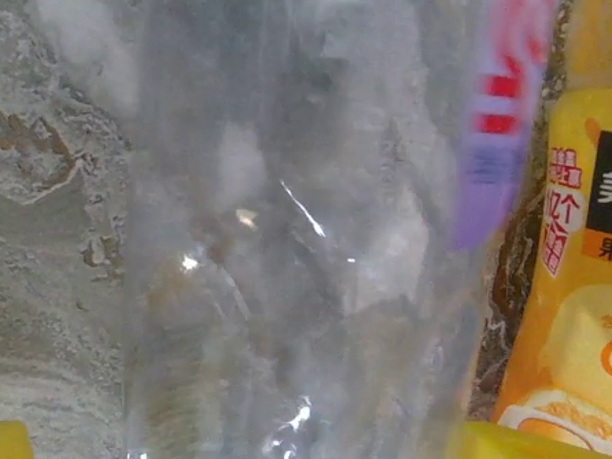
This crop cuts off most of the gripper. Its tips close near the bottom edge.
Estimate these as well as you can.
(1) Q: in the gripper's own frame, how should the end effector translate to align with the orange-filled bottle at pixel 594,262?
Solution: right: 2.7 inches, then up: 1.0 inches
(2) how far in front of the tool tip is the orange-filled bottle at pixel 594,262, along the approach
Solution: approximately 0.9 inches
